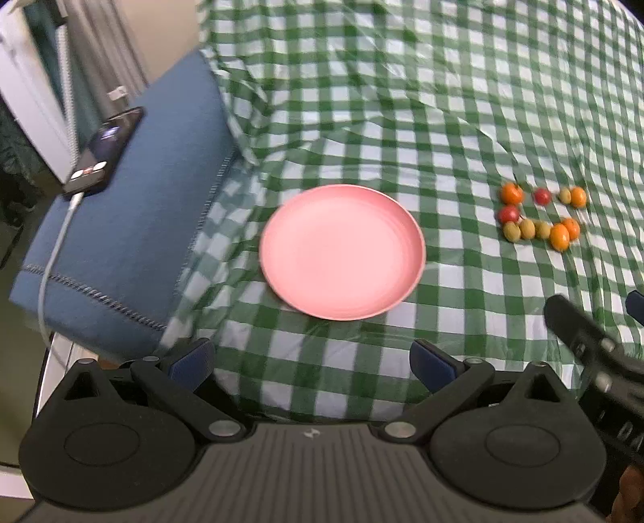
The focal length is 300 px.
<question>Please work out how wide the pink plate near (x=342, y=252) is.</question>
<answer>0.200 metres.</answer>
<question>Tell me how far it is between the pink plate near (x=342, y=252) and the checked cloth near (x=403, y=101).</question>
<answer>0.352 metres.</answer>
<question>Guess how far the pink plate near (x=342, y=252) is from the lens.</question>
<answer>0.372 metres.</answer>
